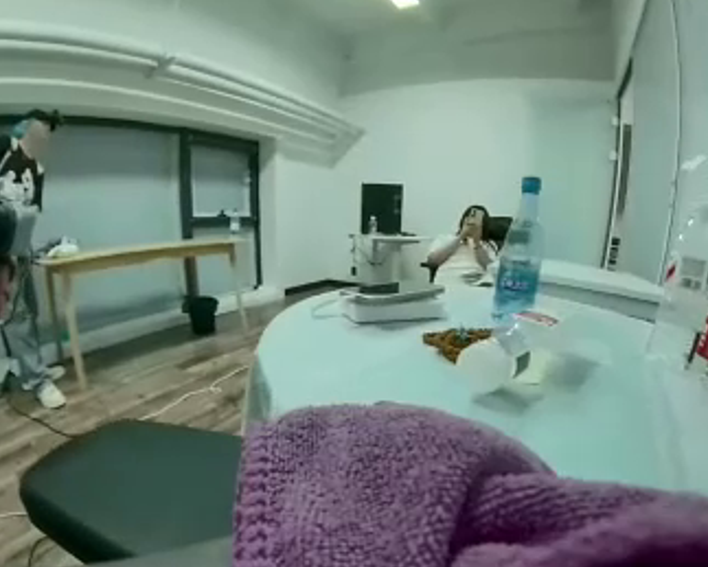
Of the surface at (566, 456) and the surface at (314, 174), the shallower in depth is the surface at (566, 456).
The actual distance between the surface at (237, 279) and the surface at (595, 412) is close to 9 feet.
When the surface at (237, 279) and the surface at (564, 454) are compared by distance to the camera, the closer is the surface at (564, 454).
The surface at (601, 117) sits 9 feet from the camera.
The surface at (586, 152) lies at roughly 9 feet from the camera.
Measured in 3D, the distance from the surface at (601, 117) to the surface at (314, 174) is 11 feet.
